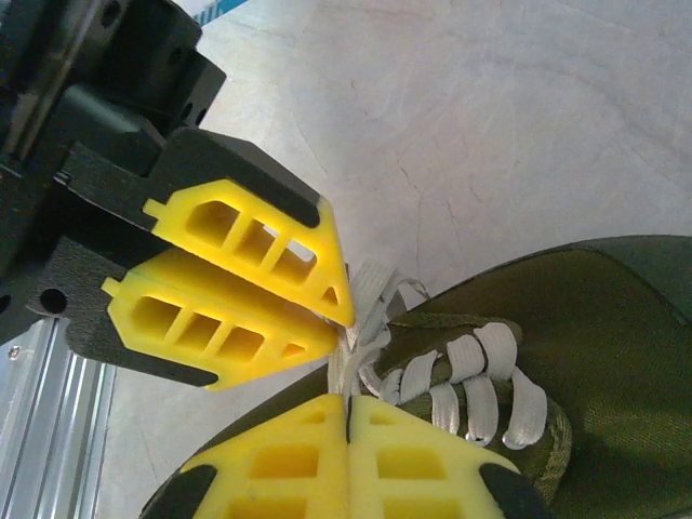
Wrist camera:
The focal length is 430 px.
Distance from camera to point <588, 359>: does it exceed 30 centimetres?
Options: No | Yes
No
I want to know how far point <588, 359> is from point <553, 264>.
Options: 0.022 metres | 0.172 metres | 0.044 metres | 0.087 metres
0.044 metres
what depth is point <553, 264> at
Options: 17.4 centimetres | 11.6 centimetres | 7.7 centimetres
17.4 centimetres
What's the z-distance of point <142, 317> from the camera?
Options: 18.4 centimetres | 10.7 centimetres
10.7 centimetres
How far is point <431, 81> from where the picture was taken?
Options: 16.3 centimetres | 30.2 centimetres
30.2 centimetres
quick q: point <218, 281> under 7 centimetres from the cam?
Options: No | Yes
No
